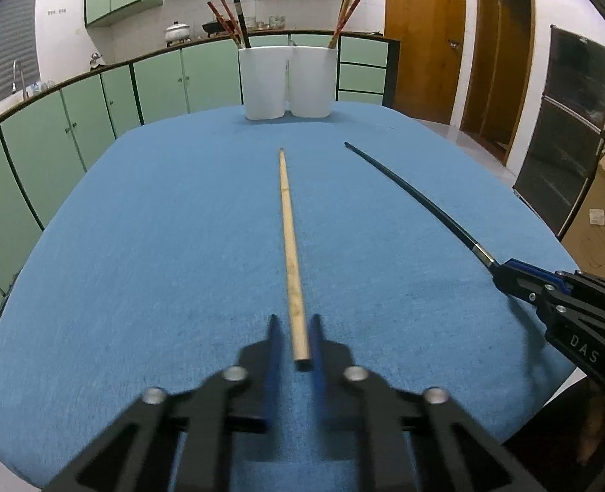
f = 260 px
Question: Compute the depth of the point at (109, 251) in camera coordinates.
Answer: Roughly 174 mm.

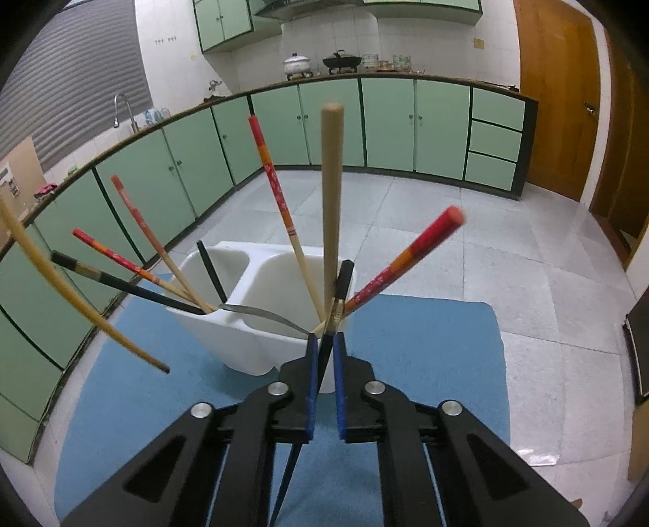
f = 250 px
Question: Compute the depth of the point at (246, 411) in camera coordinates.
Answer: Roughly 68 mm.

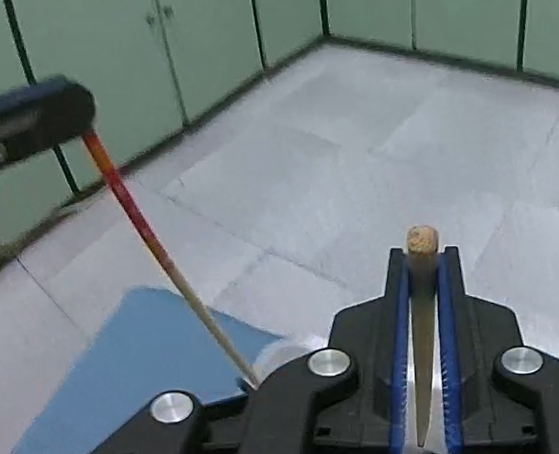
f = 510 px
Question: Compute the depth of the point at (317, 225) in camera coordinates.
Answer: Roughly 1406 mm.

